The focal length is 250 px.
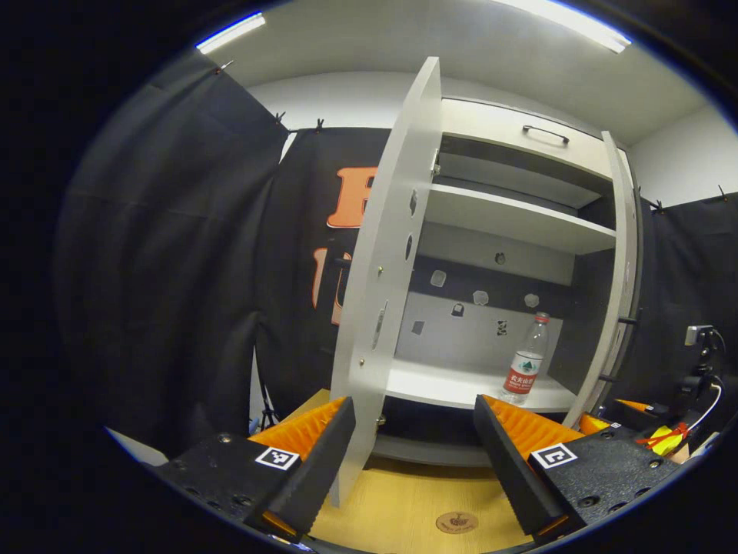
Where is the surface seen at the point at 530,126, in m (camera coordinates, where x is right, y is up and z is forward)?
(0.342, 0.399, 0.366)

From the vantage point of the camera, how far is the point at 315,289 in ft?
3.140

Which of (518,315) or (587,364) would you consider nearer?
(587,364)

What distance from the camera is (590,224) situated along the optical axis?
0.352 meters

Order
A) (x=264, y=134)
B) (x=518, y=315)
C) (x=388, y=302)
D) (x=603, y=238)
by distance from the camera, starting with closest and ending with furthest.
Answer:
1. (x=388, y=302)
2. (x=603, y=238)
3. (x=518, y=315)
4. (x=264, y=134)

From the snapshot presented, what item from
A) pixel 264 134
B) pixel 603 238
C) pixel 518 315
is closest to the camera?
pixel 603 238

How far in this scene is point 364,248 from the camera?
0.187 meters

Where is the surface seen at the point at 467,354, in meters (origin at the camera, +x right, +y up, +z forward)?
(0.281, -0.261, 0.649)

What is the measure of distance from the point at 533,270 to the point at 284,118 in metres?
1.554

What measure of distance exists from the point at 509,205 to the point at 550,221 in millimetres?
116

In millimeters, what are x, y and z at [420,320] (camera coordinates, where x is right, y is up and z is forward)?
(148, -143, 688)

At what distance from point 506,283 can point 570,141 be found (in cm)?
49.2

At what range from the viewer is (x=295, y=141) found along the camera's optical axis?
1.086 metres

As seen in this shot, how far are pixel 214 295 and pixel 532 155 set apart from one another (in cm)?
104.6

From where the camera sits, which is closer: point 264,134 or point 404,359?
point 404,359

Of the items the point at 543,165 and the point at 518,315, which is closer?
the point at 543,165

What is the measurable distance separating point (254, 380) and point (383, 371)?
2.758ft

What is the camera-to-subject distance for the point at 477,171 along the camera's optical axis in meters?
0.588

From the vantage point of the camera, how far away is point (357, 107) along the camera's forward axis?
1074 millimetres

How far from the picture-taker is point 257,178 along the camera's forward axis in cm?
90.4

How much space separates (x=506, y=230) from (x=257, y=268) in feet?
2.965

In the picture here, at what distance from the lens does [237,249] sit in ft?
2.774

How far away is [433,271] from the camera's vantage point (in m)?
0.688
